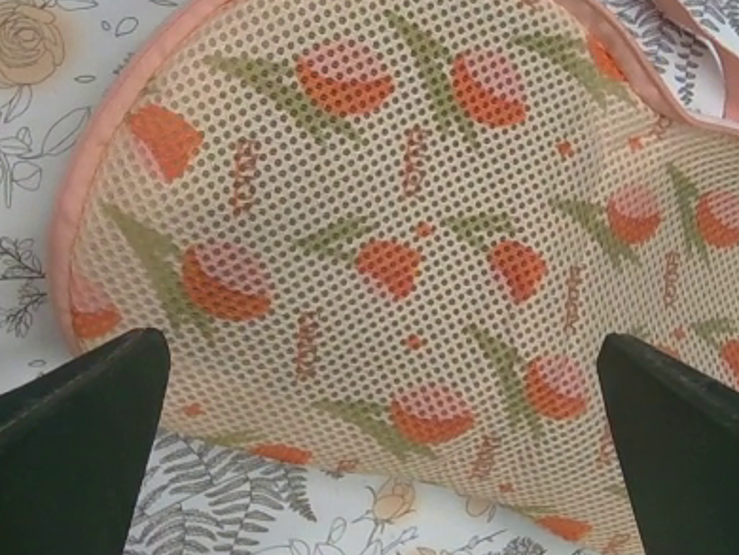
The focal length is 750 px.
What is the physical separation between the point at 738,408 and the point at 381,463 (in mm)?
167

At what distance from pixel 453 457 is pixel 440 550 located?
0.240ft

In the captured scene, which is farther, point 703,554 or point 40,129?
point 40,129

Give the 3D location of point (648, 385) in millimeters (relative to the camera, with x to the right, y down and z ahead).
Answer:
(46, 18, 122)

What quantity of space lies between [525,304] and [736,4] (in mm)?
198

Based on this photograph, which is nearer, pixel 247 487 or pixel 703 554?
pixel 703 554

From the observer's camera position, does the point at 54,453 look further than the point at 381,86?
No

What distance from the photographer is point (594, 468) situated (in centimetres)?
27.1

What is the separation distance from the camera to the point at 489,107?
23.2cm

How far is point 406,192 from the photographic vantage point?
229 mm

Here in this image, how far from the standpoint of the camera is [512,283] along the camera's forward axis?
0.245 m

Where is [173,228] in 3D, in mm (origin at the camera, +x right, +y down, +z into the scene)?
(-55, -14, 211)

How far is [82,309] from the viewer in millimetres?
214

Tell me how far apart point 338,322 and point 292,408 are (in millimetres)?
32

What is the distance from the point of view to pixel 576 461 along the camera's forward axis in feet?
0.879

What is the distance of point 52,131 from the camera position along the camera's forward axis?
0.242 metres

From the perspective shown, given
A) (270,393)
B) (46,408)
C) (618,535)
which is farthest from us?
(618,535)

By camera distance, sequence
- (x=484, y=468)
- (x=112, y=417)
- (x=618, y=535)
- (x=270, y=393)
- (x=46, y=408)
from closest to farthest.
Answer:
(x=46, y=408) → (x=112, y=417) → (x=270, y=393) → (x=484, y=468) → (x=618, y=535)

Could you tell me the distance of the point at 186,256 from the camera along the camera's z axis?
0.702ft

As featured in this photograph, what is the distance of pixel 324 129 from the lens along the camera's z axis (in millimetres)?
217

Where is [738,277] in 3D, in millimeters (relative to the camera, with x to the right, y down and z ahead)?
(145, 0, 288)

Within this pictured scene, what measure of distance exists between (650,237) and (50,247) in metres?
0.201

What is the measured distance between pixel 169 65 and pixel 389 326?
0.101m
